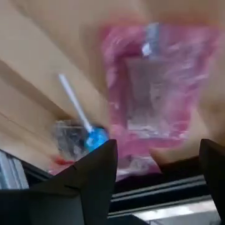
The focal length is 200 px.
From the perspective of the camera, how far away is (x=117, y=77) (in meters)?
0.13

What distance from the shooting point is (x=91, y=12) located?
0.10 m

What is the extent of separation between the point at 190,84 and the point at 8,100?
0.13 m

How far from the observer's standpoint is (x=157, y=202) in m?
0.25

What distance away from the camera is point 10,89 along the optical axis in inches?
6.10

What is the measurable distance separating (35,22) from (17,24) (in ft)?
0.04

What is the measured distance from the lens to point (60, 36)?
0.12 meters

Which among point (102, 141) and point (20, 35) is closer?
point (20, 35)

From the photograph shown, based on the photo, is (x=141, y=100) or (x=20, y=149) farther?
(x=20, y=149)

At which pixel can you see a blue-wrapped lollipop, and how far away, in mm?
(95,137), 173 mm

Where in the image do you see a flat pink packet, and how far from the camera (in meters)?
[154, 94], 0.139 meters

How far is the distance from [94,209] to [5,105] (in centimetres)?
13.2

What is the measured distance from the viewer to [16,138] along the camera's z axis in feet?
0.68

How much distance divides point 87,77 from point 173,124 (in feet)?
0.26

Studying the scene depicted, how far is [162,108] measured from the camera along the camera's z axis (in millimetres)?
149

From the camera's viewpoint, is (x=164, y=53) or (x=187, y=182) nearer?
(x=164, y=53)

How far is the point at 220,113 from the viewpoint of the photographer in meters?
0.14

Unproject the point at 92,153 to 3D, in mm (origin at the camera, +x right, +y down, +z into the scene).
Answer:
(-8, 17, 87)

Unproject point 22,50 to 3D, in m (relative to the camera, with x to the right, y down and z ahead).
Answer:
(-0.053, -0.037, 0.129)
